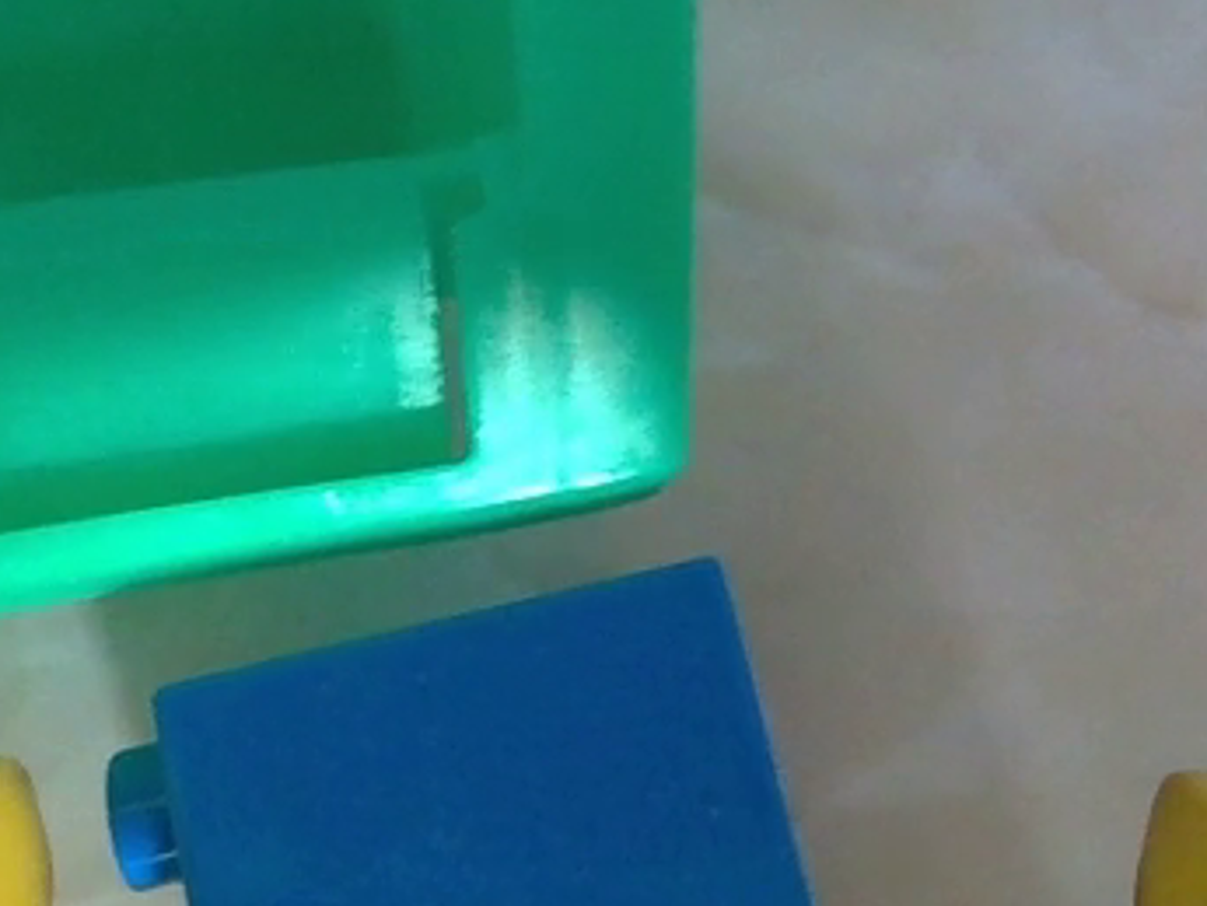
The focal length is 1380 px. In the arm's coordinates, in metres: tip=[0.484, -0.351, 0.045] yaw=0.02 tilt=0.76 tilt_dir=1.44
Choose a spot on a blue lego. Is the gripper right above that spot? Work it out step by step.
Blue lego: pixel (481, 886)
Where the gripper would land: (593, 839)
Error right in the image: about -0.008 m
Error up in the image: about -0.003 m
Image right, in the arm's axes = (cos(yaw), sin(yaw)) = (cos(0.02), sin(0.02)) = (1.000, 0.020)
Image up, in the arm's axes = (-sin(yaw), cos(yaw)) = (-0.020, 1.000)
Move = error right * image right + error up * image up = -0.008 * (1.000, 0.020) + (-0.003) * (-0.020, 1.000) = (-0.008, -0.003) m
Target = tip + move = (0.484, -0.351) + (-0.008, -0.003) = (0.476, -0.354) m
Distance to move = sqrt((-0.008)^2 + (-0.003)^2) = 0.009 m
Lined up (within 0.02 m)? 0.009 < 0.02, so yes
